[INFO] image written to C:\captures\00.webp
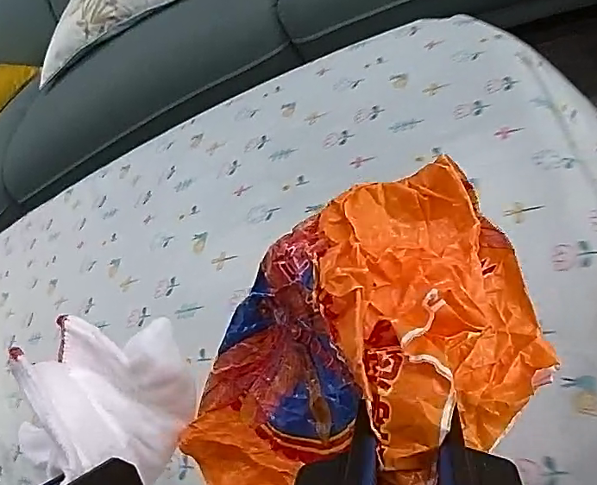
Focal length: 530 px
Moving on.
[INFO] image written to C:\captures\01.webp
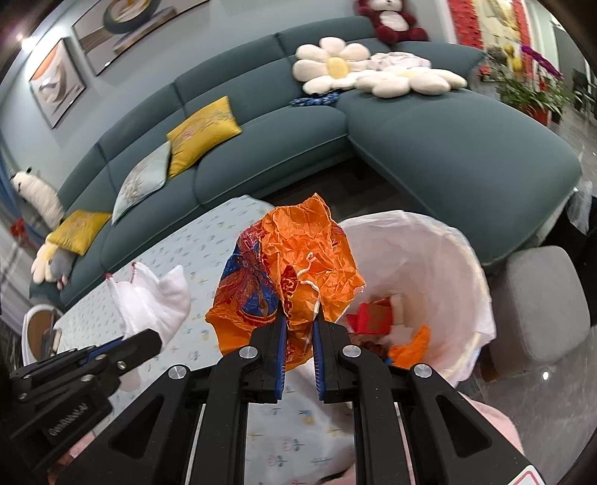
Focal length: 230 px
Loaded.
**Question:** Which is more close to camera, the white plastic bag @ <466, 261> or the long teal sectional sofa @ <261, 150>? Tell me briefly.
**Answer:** The nearer one is the white plastic bag.

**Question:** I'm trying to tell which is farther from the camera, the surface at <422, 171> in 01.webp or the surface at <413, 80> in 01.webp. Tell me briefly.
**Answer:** The surface at <413, 80> in 01.webp sits farther back.

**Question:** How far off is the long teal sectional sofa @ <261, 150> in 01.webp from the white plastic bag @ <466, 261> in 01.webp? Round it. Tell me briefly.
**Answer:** Around 82 centimetres, point to point.

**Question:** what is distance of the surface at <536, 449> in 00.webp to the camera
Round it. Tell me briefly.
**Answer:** About 19 centimetres.

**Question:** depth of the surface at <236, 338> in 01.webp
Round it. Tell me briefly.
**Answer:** Its depth is about 15 centimetres.

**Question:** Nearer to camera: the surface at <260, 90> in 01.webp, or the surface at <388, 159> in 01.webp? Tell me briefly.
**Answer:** The surface at <388, 159> in 01.webp, I think.

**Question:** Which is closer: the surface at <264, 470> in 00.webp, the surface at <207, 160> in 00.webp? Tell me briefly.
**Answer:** the surface at <264, 470> in 00.webp

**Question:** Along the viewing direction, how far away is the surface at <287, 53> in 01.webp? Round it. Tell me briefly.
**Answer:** Roughly 106 centimetres from the viewpoint.

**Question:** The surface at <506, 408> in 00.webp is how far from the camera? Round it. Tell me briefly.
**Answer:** 11 centimetres.

